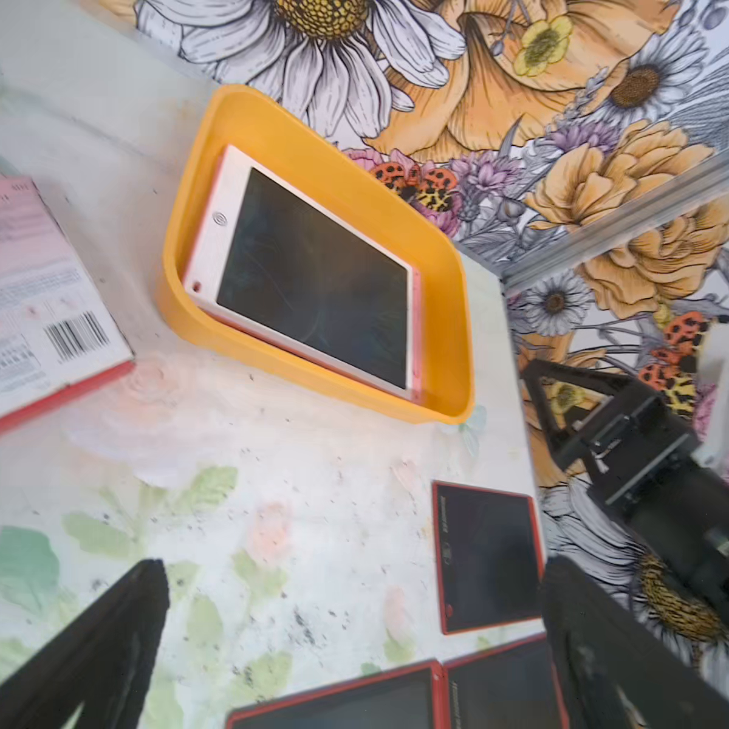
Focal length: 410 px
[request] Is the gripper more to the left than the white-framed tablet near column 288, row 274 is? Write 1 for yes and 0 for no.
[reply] 0
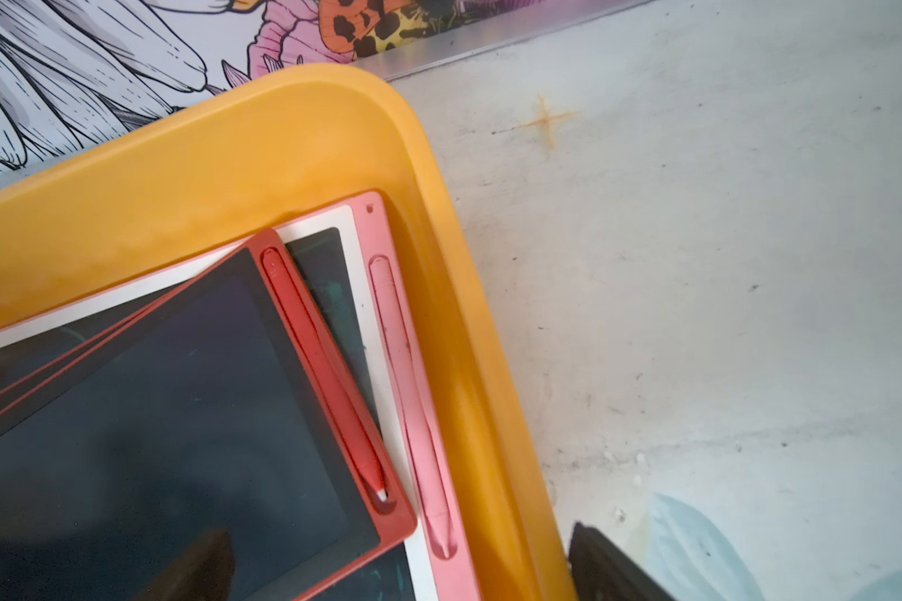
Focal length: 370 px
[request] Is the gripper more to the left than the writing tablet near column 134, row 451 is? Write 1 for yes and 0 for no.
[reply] 0
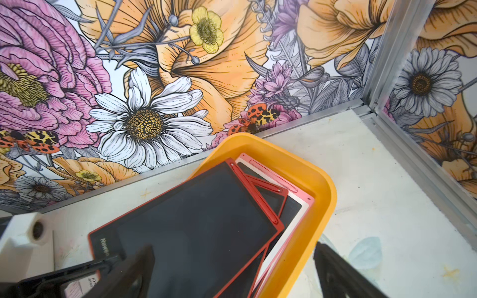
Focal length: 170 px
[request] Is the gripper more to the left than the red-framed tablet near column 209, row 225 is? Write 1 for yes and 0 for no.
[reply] 0
